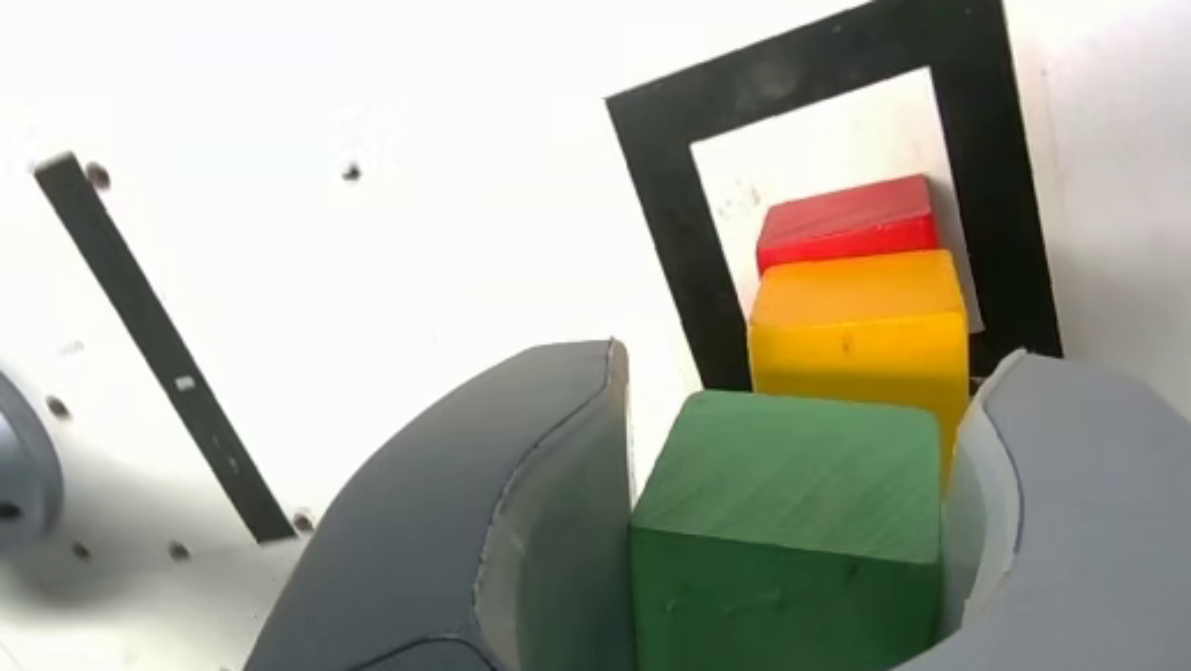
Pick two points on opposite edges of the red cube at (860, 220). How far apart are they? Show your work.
Physical size ≈ 4.1 cm
Edges: (759, 235), (936, 210)
Apparent size = √((936 - 759)² + (235 - 210)²) = 179 px
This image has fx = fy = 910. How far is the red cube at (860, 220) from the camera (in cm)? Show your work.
Depth = focal length × physical size / apparent size = 910 × 4.1 / 179 = 20.8 cm
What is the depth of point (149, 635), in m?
0.390
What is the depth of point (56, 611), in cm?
39.8
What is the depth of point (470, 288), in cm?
27.3
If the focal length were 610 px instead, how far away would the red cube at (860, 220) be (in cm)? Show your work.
Depth = focal length × physical size / apparent size = 610 × 4.1 / 179 = 14.0 cm
